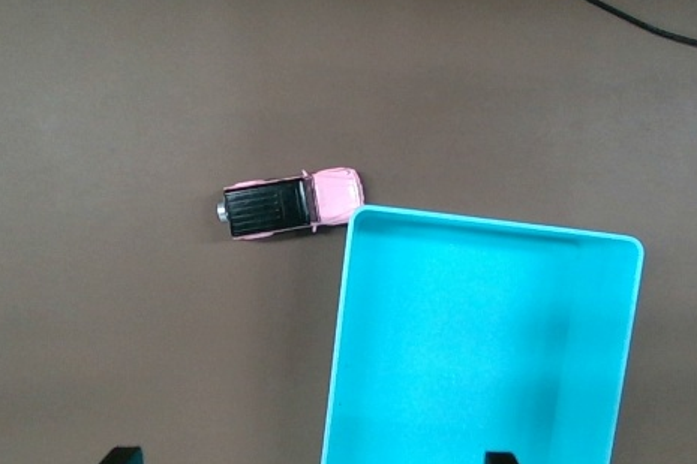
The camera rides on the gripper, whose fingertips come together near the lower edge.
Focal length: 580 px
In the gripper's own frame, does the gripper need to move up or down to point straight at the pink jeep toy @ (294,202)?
up
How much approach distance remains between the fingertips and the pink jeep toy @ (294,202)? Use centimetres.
37.3 cm
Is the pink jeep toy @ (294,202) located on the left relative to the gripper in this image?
yep
